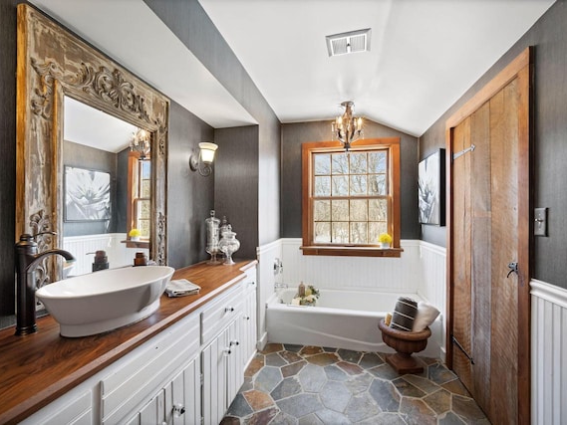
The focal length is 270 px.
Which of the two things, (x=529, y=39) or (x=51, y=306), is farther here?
(x=529, y=39)

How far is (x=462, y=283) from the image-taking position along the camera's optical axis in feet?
7.15

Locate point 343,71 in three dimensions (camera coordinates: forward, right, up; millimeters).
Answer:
(2319, 508, 1199)

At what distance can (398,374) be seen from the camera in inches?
89.8

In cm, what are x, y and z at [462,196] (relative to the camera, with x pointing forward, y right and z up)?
(218, 143, 13)

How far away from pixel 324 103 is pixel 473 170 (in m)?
1.63

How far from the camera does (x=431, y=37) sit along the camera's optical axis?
1.73 meters

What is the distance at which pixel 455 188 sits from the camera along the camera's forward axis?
2.32 m

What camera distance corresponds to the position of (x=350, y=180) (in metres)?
3.59

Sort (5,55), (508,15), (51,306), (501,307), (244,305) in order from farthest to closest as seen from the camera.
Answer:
(244,305), (501,307), (508,15), (5,55), (51,306)

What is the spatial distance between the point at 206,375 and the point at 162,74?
1.82 m

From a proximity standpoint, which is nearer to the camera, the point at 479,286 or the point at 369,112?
the point at 479,286

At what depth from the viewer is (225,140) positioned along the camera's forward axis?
9.18 feet

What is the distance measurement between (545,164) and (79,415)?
2095mm

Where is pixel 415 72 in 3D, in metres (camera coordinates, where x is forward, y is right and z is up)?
(2.16, 1.04, 1.11)

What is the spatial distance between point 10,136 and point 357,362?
276 centimetres

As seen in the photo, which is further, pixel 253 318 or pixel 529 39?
pixel 253 318

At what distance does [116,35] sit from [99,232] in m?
1.00

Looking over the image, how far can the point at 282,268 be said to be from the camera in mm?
3613

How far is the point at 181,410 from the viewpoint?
1.25 meters

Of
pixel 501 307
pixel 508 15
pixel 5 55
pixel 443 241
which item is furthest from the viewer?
pixel 443 241

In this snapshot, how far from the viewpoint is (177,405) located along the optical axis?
1.22 meters

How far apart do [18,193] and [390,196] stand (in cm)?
336
